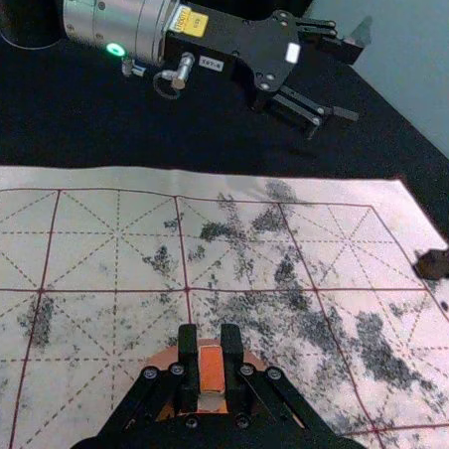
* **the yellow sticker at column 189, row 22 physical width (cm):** 2.3
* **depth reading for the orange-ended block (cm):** 14.4
